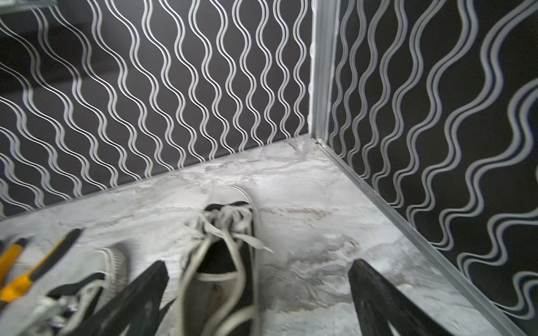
To line the tool tip up with the shoe seen at (217, 301), do you move up or down in the image?
Options: up | down
Answer: down
Q: lateral offset of the shoe seen at (217, 301) from the end effector's fingertips.
Options: right 4 centimeters | left 4 centimeters
Answer: left 4 centimeters
Robot self-check: advance 7.6 centimeters in gripper direction; still short of the shoe seen at (217, 301)?
Options: No | Yes
Answer: No
